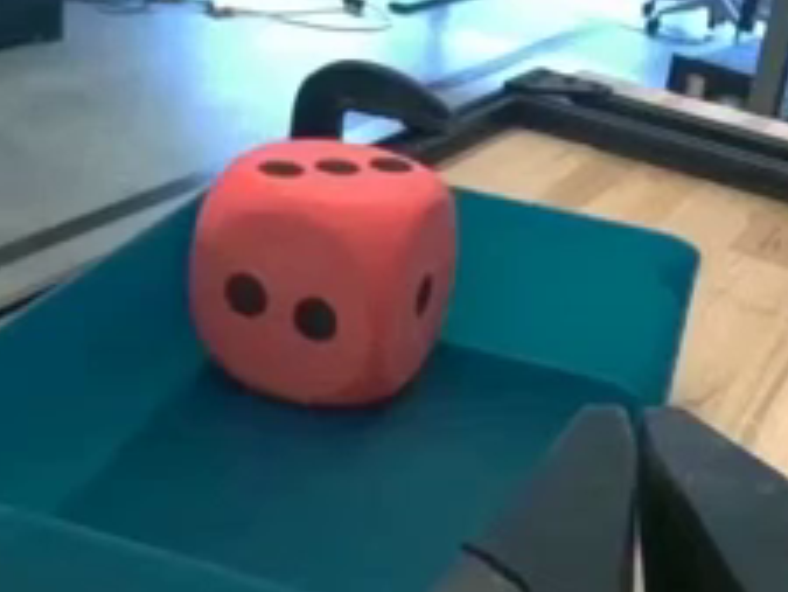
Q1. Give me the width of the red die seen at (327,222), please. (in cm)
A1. That'd be about 10.0 centimeters.

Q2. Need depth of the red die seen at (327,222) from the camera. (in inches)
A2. Looks like 15.4 inches.

